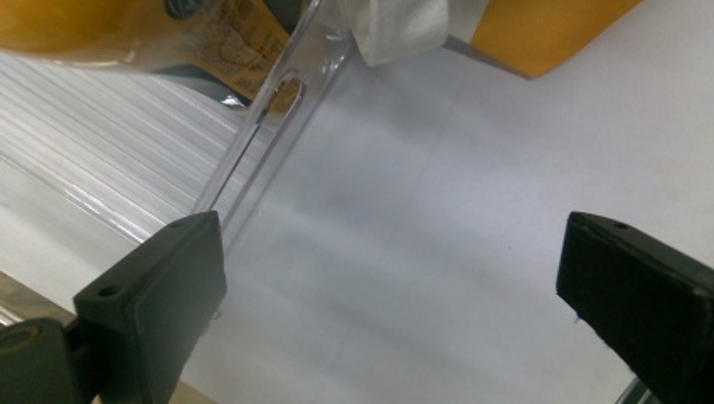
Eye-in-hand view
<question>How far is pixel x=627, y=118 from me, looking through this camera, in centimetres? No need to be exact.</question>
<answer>17 cm</answer>
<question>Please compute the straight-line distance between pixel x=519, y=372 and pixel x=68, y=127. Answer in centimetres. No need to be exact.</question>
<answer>27 cm</answer>
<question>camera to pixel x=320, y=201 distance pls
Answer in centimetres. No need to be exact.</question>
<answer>19 cm</answer>
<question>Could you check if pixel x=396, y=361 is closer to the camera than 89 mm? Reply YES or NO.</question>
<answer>NO</answer>
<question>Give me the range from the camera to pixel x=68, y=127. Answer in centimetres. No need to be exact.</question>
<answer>19 cm</answer>
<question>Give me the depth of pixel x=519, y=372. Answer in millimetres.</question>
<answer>193 mm</answer>
